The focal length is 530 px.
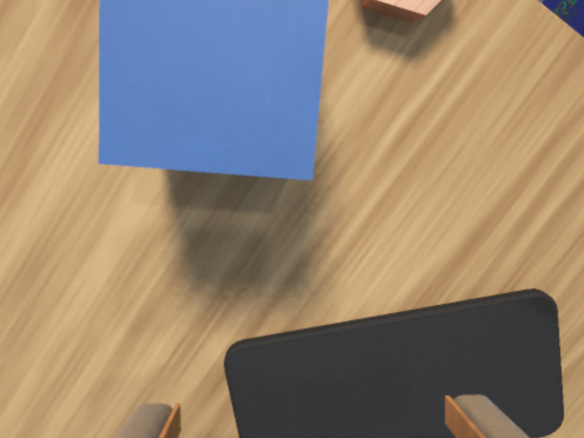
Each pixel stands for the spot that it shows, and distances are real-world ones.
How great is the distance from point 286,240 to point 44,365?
12.9cm

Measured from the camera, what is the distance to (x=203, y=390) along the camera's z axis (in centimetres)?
25.4

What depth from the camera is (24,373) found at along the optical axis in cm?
24.8

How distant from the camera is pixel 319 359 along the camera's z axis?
24.4cm

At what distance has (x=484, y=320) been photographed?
0.244 meters

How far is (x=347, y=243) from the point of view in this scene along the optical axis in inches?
9.53

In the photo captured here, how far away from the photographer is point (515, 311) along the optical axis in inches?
9.60

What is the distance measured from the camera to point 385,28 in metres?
0.224

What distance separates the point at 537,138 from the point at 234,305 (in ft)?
0.513

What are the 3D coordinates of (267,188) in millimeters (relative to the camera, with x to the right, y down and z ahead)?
(-11, -13, 235)

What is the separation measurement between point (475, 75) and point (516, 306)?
10.6 centimetres

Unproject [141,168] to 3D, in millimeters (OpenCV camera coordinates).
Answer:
(-66, -22, 231)

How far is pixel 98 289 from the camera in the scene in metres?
0.241
